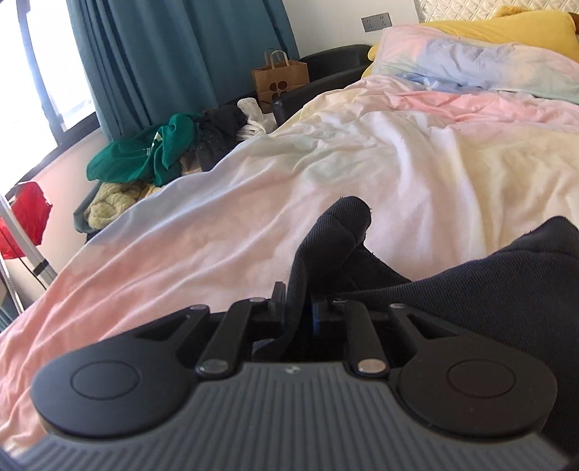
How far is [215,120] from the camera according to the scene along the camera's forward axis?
1.03m

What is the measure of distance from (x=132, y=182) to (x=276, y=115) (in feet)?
2.31

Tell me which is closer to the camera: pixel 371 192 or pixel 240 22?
pixel 371 192

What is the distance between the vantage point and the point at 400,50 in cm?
65.6

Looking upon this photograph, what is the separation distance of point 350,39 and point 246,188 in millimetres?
1420

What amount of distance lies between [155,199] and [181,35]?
1344mm

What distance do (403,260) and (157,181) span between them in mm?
1077

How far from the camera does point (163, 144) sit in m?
0.95

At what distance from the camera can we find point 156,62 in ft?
3.62

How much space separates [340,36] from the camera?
4.214 feet

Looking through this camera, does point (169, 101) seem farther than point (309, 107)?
Yes

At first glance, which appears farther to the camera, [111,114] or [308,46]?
[308,46]

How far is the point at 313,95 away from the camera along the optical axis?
905 millimetres

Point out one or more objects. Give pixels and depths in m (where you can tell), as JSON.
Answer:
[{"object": "teal curtain", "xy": [162, 54], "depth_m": 1.106}, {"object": "garment", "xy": [489, 290]}]

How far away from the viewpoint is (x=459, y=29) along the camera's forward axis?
1.841 feet

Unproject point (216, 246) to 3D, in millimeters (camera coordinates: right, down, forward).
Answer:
(-80, 23, 268)

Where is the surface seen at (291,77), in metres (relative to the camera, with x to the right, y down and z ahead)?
(-0.019, -0.784, 1.291)

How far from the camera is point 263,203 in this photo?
11.99 inches
